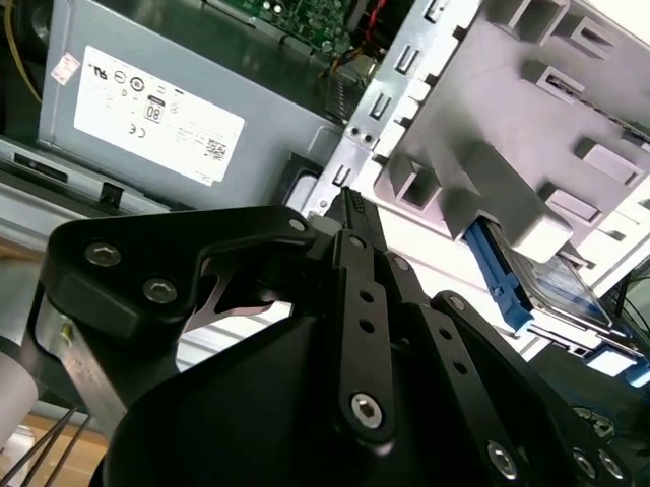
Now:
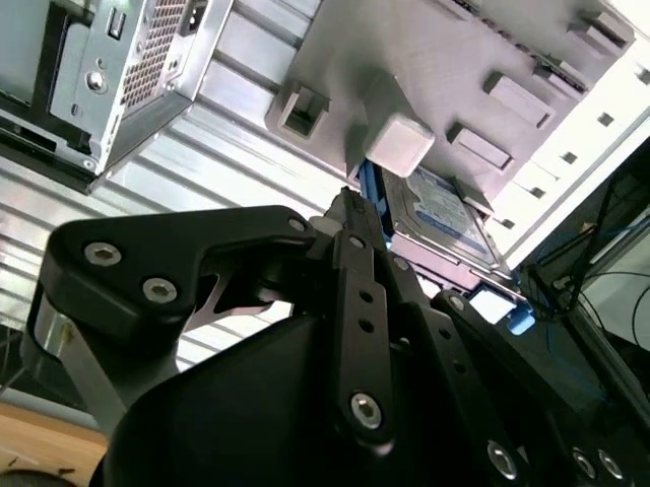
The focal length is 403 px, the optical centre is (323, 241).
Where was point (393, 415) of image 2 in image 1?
on the gripper
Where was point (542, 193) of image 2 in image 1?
[623, 236]
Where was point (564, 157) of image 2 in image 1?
[644, 205]
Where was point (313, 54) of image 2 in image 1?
[420, 132]
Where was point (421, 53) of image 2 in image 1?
[519, 127]
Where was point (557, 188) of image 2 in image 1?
[637, 232]
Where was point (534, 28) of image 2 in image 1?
[625, 101]
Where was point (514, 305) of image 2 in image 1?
[634, 362]
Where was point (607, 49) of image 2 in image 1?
out of view
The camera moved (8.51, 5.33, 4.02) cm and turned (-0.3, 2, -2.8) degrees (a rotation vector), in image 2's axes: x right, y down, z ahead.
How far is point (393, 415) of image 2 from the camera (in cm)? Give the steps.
Match in image 1: it moves with the camera, so can't triangulate
Depth ≈ 6.6 cm
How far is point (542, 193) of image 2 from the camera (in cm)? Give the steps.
Match in image 1: (623, 236)
Lens distortion: small
Without the rotation = (623, 236) rotated by (0.3, -2, 2.8) degrees = (602, 248)
Shift in x = 602 − 542 = 60 px
Pixels from centre = 602 − 323 = 279 px
Depth = (focal length × move right − pixels from centre × move ahead) ÷ shift = (403 × 8.51 − 279 × 4.02) ÷ 60 = (3429.53 − 1121.58) ÷ 60 = 2307.95 ÷ 60 = 38.5 cm
